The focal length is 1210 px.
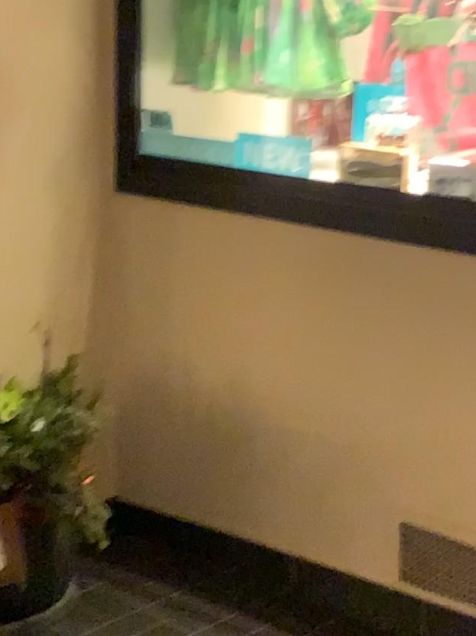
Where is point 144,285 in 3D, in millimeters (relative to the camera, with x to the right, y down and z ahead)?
(-244, -84, 3183)

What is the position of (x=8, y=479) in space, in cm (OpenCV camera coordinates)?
(-53, 37, 282)

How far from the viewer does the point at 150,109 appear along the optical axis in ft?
10.9

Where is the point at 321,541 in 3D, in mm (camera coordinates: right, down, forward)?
(200, 539, 2919)

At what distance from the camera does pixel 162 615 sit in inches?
117

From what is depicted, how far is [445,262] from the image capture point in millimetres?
2519

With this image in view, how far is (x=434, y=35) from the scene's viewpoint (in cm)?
306

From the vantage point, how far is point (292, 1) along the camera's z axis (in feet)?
9.79

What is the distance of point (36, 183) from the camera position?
3195 millimetres

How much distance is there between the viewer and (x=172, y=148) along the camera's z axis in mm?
3268

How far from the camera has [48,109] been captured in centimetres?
318

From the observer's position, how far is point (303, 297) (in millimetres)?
2808
